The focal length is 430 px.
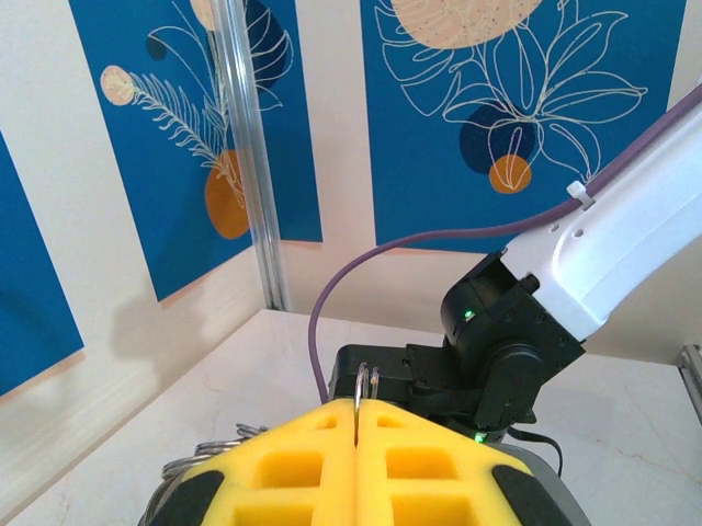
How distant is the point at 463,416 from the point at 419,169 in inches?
20.00

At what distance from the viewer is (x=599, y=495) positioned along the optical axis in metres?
0.430

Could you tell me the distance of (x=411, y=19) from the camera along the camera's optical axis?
63.1 centimetres

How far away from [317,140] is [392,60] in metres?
0.186

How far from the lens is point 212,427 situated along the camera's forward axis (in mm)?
575

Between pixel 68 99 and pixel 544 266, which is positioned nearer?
pixel 544 266

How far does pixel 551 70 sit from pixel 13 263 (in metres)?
0.708

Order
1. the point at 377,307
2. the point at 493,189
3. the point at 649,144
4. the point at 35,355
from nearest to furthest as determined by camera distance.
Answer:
the point at 649,144 < the point at 35,355 < the point at 493,189 < the point at 377,307

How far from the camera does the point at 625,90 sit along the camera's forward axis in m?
0.561

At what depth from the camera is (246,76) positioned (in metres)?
0.759

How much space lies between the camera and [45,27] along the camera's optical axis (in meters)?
0.484

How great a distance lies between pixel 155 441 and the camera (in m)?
0.560

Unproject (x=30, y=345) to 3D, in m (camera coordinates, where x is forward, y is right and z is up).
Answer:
(0.492, -0.371, -0.096)

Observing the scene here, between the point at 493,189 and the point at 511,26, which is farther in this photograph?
the point at 493,189

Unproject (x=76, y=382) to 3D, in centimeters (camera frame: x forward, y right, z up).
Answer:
(54.5, -35.1, -15.4)

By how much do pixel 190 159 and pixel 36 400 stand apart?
398mm

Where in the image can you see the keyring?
(361, 385)

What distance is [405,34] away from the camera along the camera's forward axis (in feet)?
2.108
